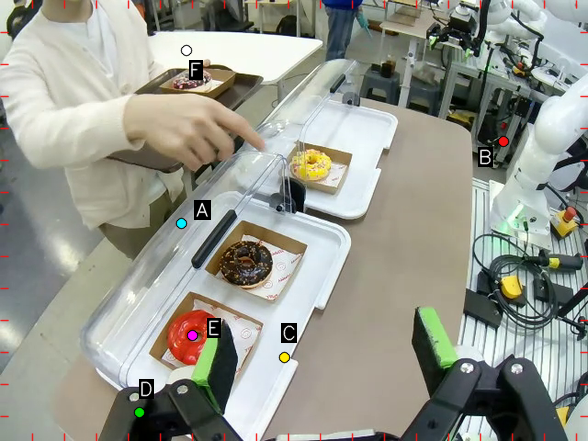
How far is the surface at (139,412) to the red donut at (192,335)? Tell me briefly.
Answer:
About 0.440 m.
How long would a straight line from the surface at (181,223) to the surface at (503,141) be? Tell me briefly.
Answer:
Around 2.570 m.
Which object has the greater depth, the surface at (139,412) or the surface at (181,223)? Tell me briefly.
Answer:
The farther one is the surface at (181,223).
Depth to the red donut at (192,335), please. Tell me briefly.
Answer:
Depth: 0.489 m.
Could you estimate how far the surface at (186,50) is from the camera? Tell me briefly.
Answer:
Roughly 1.477 m from the viewpoint.
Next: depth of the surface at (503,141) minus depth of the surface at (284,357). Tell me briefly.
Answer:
Just about 1.685 m.
